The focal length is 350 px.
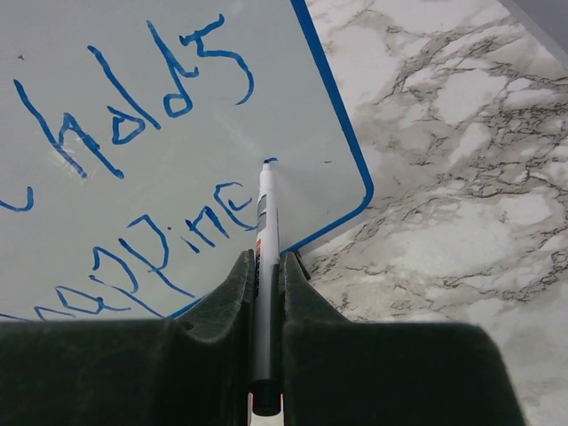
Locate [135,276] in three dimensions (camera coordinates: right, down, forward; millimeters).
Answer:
(-99, 40, 227)

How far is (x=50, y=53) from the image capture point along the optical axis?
0.133m

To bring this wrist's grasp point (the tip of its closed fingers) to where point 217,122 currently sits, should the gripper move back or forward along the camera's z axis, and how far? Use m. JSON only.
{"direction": "forward", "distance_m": 0.021}

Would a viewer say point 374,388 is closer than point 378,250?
Yes

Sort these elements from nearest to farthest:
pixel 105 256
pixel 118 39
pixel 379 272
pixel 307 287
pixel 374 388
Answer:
pixel 374 388
pixel 307 287
pixel 118 39
pixel 105 256
pixel 379 272

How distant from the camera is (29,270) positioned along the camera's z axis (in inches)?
7.80

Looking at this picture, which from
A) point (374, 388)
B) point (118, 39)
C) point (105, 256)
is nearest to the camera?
point (374, 388)

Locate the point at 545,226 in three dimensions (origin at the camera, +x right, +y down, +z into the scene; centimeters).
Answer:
(17.7, 0.8, 23.5)

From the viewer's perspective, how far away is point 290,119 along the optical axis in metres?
0.181

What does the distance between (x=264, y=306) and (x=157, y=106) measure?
10.4 cm

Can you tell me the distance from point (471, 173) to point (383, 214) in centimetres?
7.2

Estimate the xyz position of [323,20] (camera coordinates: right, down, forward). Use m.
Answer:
(0.037, -0.194, 0.344)

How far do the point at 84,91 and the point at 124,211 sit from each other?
0.222 ft

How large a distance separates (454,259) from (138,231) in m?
0.211

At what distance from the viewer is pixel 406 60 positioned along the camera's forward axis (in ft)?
0.999

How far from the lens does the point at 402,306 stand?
244 millimetres

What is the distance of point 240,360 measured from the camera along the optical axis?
3.31 inches

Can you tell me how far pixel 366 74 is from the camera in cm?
31.1

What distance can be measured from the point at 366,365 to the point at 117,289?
23.3 centimetres

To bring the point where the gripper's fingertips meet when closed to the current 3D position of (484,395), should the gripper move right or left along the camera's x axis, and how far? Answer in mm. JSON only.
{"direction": "right", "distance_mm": 24}

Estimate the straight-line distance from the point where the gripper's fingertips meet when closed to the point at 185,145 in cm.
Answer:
7.5

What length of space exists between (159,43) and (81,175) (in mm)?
75

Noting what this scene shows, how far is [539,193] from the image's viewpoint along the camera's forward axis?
24.2 cm

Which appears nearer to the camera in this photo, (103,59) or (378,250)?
(103,59)

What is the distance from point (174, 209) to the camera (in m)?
0.202

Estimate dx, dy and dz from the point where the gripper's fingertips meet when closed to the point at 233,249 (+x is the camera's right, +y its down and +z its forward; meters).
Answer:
(-0.030, 0.004, 0.088)

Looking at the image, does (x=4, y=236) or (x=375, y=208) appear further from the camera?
(x=375, y=208)
